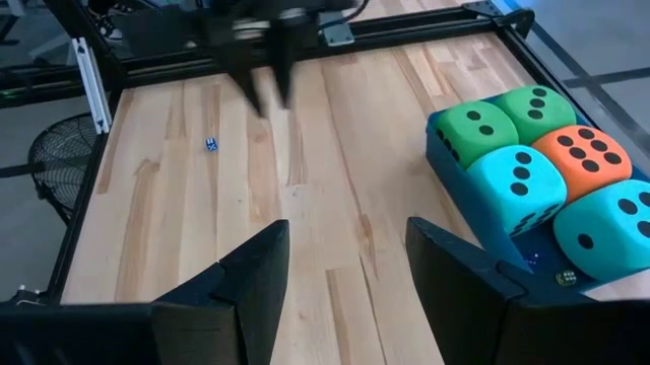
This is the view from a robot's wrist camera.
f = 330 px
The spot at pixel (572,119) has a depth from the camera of 40cm.
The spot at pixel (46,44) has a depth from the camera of 232cm.
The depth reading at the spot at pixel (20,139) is 174cm.
